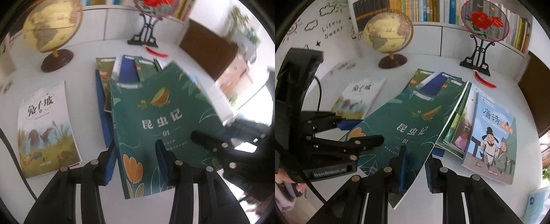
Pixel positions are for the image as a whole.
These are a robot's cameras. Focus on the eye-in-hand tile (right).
the poetry book at column 493, row 136 distance from viewpoint (cm): 19
estimated depth of the point at column 409, row 90 (cm): 25
Euclidean distance the point at column 409, row 134 to the poetry book at column 493, row 136 (cm): 19
which farther the point at column 486, row 165 vs the point at column 373, row 167: point at column 486, row 165
depth to the point at column 492, row 157 (cm): 17
depth separation the point at column 475, row 166 to the point at column 410, row 51 (cm): 32
